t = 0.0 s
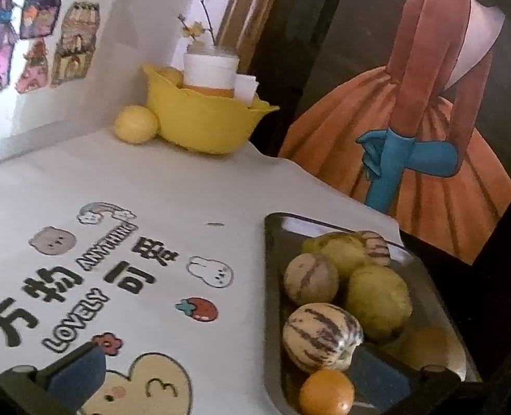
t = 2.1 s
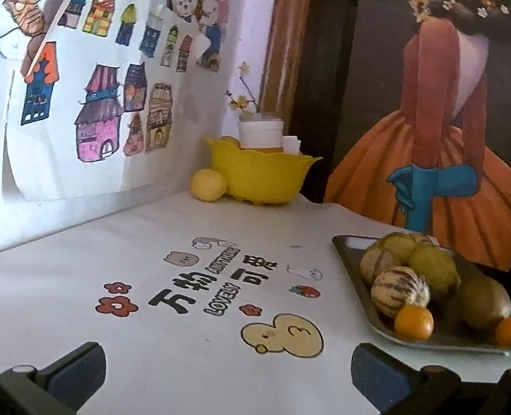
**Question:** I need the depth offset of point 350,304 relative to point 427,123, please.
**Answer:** approximately -23.2 inches

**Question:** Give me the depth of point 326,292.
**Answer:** approximately 14.3 inches

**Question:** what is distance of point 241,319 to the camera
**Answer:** approximately 11.1 inches

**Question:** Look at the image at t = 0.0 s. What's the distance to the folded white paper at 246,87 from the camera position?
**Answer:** approximately 24.0 inches

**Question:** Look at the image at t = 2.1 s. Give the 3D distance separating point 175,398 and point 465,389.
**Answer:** approximately 5.9 inches

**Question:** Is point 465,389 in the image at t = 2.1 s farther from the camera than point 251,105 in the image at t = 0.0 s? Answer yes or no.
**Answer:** no

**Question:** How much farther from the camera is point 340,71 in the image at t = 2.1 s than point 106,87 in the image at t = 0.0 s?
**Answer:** 18.7 inches

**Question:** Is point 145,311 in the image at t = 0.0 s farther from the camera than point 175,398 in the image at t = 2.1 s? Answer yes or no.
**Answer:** yes

